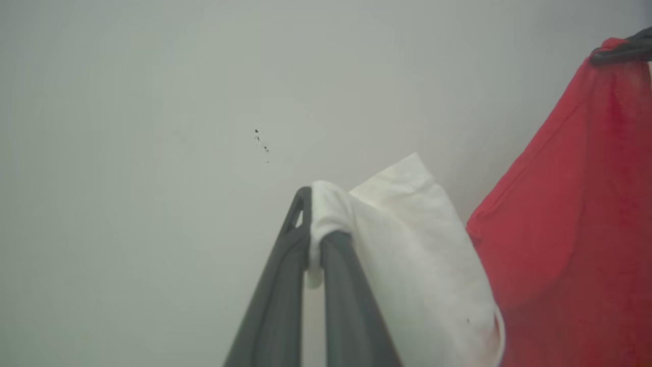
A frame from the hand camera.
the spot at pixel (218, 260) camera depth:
15 inches
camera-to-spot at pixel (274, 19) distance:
15 inches
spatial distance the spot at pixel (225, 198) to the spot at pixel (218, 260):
4 inches
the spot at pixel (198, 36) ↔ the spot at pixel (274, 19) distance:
5 inches
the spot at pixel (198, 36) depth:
14 inches
